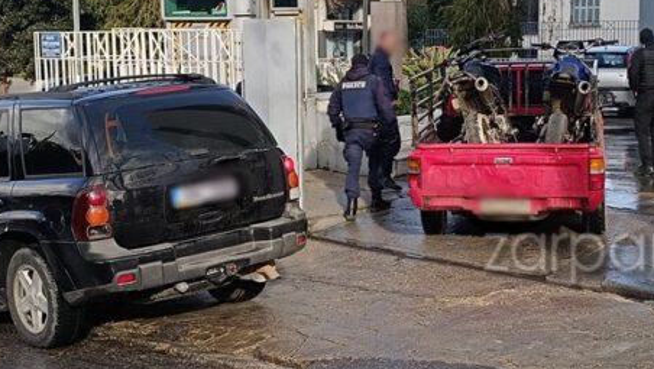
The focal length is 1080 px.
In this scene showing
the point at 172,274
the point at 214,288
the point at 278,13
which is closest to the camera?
the point at 172,274

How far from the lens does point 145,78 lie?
8274 mm

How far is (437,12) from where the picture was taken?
51140 millimetres

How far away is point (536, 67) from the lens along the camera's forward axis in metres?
12.5

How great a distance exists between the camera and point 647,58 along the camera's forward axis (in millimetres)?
14284

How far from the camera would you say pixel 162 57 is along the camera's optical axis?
14519 millimetres

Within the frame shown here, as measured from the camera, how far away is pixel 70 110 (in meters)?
7.44

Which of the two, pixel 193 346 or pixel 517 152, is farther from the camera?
pixel 517 152

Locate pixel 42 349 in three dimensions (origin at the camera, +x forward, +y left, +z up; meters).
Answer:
(7.68, 1.97, -1.14)

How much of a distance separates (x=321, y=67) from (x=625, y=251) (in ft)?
37.6

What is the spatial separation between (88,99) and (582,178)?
4.48 m

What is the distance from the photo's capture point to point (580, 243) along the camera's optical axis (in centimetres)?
1015

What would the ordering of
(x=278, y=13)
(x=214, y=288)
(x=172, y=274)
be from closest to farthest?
(x=172, y=274), (x=214, y=288), (x=278, y=13)

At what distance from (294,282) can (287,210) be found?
134cm

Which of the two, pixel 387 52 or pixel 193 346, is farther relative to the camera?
pixel 387 52

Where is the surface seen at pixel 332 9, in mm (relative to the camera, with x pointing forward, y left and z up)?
(58001, -272, 9393)

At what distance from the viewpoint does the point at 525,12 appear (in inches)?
1740

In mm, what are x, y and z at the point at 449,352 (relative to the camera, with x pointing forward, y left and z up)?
(6976, -787, -1079)

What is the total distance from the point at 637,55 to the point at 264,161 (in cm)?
807

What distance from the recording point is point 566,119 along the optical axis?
10518 millimetres

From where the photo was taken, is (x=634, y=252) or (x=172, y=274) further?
(x=634, y=252)

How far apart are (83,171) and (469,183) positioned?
4.03m

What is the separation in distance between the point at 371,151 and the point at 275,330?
461 centimetres
